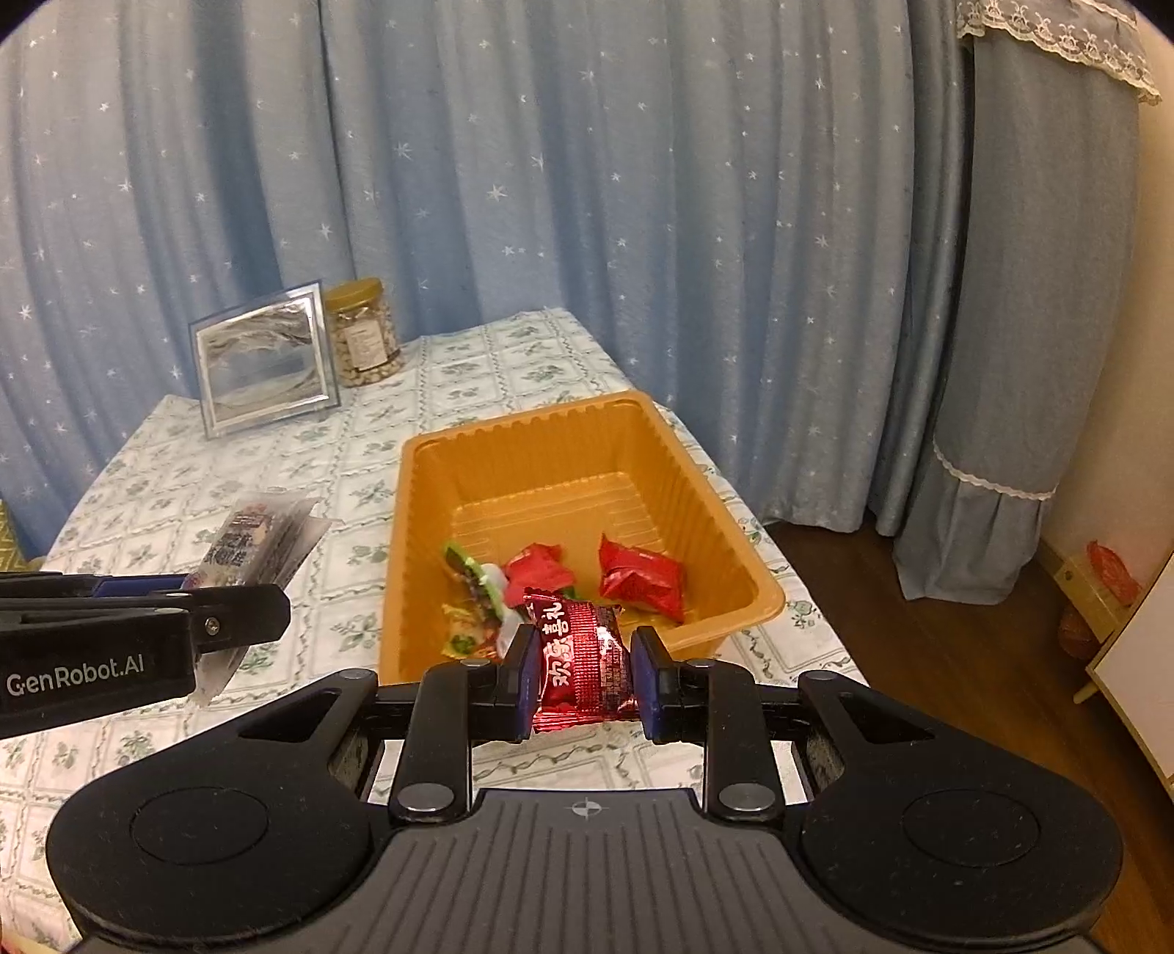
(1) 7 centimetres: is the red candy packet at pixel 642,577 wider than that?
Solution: no
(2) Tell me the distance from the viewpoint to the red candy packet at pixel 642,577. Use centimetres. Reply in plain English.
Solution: I'd say 33.7 centimetres.
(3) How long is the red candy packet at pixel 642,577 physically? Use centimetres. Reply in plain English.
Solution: Approximately 5.5 centimetres.
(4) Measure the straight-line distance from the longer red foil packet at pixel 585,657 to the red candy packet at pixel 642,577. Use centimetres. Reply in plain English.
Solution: Looks like 20.4 centimetres.
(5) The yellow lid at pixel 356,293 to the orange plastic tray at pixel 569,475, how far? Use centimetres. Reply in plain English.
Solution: Estimated: 44.2 centimetres.
